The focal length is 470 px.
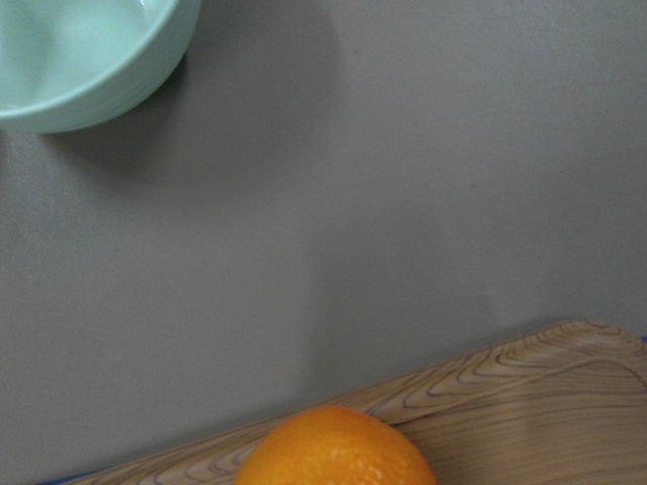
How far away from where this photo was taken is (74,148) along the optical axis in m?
0.222

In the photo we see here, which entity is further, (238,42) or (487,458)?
(238,42)

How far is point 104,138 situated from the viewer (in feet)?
0.727

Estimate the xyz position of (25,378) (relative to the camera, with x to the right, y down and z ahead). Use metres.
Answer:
(-0.130, 0.058, 0.205)

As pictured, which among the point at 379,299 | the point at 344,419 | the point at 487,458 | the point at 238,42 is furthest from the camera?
the point at 238,42

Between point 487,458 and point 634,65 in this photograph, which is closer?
point 487,458

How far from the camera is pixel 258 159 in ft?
0.704

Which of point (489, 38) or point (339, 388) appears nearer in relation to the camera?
point (339, 388)

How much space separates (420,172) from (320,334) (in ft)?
0.274

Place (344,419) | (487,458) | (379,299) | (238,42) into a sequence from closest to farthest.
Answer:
(344,419), (487,458), (379,299), (238,42)

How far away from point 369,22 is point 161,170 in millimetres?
120

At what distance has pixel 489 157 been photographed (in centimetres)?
20.8

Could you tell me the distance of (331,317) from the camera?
0.200 metres

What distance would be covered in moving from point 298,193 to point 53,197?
115mm

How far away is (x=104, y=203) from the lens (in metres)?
0.216

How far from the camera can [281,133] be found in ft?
0.708

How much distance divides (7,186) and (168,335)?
0.352 ft

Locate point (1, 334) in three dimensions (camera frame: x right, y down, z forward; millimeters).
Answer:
(-144, 40, 209)

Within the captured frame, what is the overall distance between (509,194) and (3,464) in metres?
0.246

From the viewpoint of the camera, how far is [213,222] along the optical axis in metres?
0.211

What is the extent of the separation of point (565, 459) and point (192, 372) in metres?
0.150

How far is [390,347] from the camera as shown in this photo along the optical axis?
19.6 centimetres

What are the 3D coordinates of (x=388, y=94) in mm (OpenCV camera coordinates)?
(30, -69, 216)
